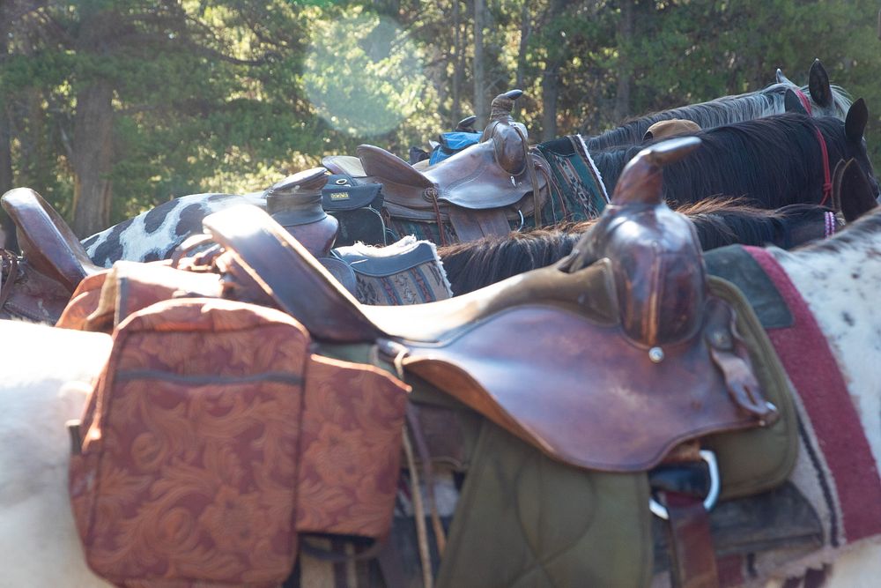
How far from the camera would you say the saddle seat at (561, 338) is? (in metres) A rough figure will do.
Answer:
1.32
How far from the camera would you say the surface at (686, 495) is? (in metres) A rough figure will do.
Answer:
1.29
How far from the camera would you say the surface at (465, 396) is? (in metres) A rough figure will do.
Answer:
1.29
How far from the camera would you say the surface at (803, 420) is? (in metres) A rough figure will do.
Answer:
1.31
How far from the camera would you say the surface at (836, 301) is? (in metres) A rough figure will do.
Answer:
1.36
